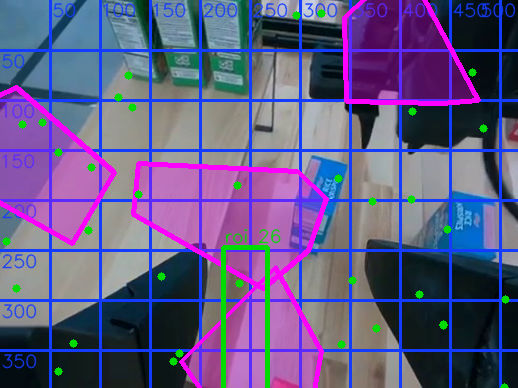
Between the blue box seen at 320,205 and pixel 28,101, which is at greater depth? pixel 28,101
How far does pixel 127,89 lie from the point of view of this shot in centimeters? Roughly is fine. roughly 44 centimetres
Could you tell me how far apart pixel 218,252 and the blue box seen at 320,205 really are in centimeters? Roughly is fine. roughly 17 centimetres
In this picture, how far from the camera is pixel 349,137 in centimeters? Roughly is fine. roughly 59 centimetres
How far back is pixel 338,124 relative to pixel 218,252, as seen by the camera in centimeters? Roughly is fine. roughly 13 centimetres
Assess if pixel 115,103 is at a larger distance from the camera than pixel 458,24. yes
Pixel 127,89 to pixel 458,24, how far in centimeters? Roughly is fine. roughly 38 centimetres
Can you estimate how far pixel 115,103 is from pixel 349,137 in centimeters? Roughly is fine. roughly 37 centimetres
